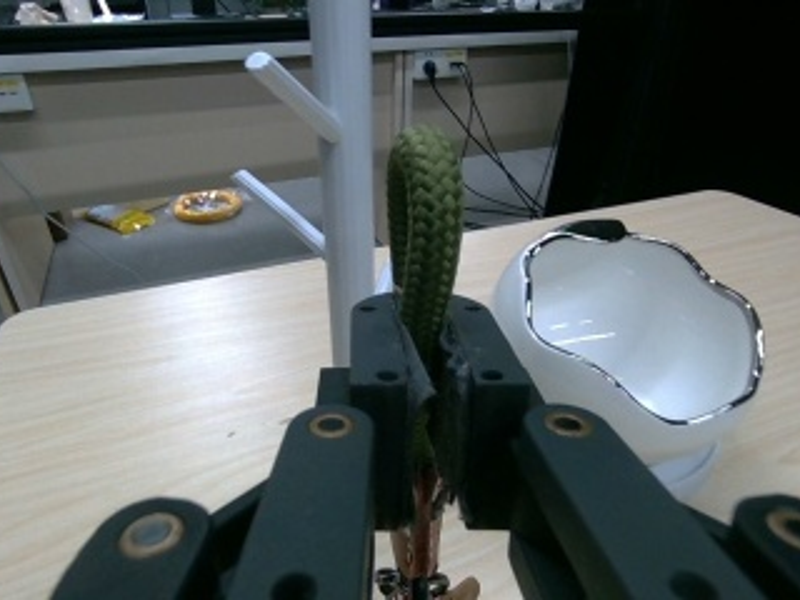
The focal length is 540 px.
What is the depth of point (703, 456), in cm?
29.1
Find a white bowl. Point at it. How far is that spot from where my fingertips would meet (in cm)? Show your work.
Where the fingertips would meet: pixel (418, 336), depth ~ 11.4 cm
White bowl: pixel (636, 336), depth ~ 33.1 cm
Forward = object depth - fingertip depth = 33.1 - 11.4 = 21.7 cm
Right of the fingertips ~ 15.2 cm
Down from the fingertips ~ 1.4 cm
Straight-line distance = sqrt(forward**2 + right**2 + down**2) = sqrt(21.7**2 + 15.2**2 + 1.4**2) = 26.5 cm
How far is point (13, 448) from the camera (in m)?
0.313
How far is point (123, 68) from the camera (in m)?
1.332
